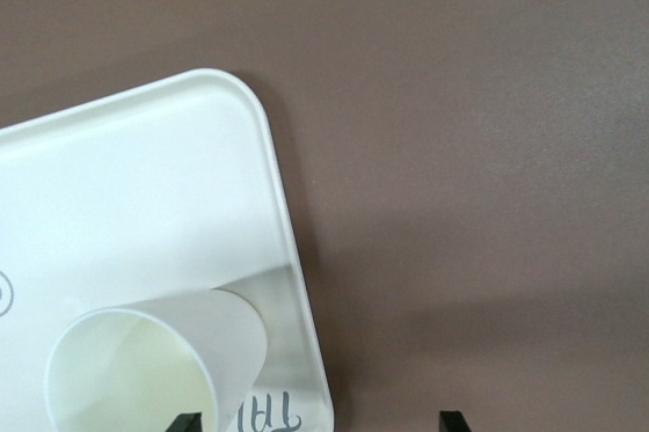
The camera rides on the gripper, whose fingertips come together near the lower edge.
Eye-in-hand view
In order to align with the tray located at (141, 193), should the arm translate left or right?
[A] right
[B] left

B

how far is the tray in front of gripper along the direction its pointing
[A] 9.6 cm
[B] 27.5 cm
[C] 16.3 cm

A

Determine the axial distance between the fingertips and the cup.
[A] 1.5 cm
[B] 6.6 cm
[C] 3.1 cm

B

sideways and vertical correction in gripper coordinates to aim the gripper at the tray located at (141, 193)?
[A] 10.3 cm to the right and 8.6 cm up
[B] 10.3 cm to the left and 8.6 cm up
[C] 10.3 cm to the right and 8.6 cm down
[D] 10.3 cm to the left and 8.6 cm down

B

